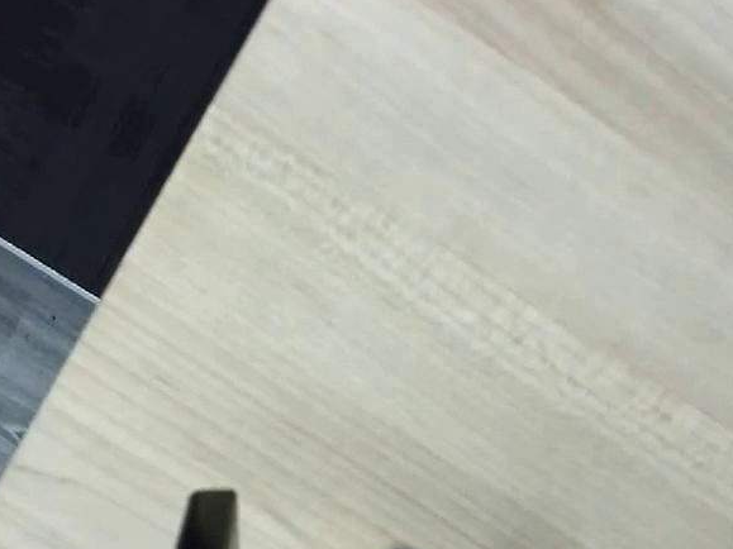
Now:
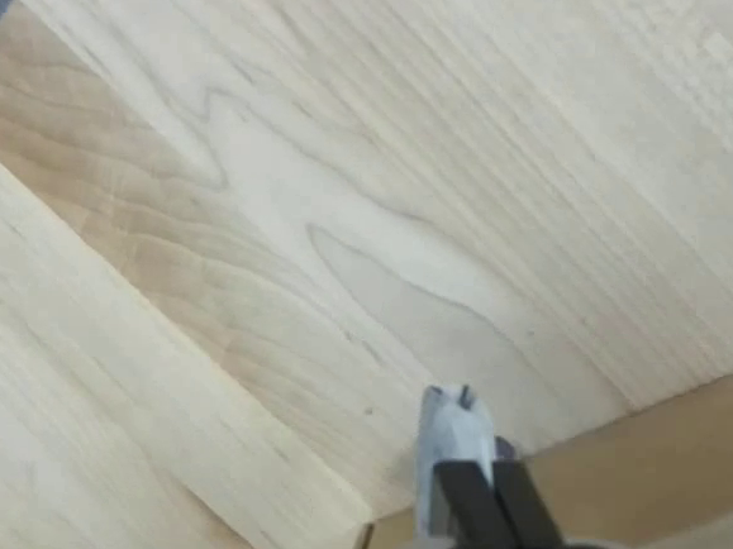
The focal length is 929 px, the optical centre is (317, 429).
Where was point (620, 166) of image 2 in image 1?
out of view
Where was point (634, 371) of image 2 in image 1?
out of view
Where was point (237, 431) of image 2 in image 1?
out of view
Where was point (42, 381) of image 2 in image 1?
out of view
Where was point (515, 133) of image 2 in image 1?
out of view
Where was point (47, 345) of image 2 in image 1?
out of view
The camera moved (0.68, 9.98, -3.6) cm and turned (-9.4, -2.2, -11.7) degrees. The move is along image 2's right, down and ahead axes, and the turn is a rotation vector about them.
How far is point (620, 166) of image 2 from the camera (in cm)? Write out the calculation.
In image 1: out of view, so can't triangulate
Depth by eye ~ 26.4 cm
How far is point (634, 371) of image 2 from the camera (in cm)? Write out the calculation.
In image 1: out of view, so can't triangulate
Depth by eye ~ 28.3 cm
